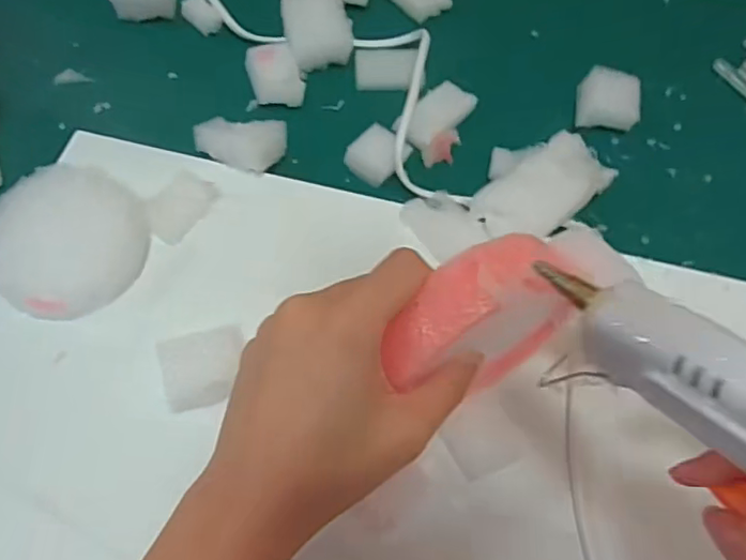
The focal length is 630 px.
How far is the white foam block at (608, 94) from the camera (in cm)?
40.0
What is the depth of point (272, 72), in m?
0.404
